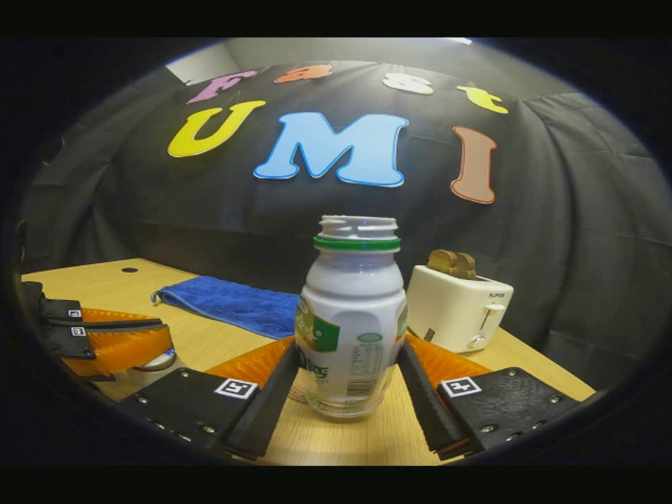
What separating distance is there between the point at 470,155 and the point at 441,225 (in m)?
0.25

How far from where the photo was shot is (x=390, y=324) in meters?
0.10

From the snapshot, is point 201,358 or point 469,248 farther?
point 469,248

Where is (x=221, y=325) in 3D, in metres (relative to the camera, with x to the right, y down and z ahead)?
(-0.182, 0.128, 0.278)

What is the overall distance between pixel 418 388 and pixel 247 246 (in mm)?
491

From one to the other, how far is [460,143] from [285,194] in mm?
479

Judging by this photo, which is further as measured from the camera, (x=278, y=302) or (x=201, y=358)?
(x=278, y=302)

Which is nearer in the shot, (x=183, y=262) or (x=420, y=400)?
(x=420, y=400)

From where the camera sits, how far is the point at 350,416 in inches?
4.44

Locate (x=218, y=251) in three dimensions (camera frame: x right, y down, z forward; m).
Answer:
(-0.307, -0.007, 0.495)

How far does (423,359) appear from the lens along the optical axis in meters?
0.10

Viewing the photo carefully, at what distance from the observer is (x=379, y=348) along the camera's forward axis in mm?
98

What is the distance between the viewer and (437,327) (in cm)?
28.3

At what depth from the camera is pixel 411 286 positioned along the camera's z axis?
41.8 cm

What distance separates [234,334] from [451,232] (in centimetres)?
49.1

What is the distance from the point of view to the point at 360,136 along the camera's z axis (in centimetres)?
42.2

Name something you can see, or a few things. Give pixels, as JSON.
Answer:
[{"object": "water bottle", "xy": [351, 318]}]

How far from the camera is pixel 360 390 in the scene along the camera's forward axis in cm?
10.5
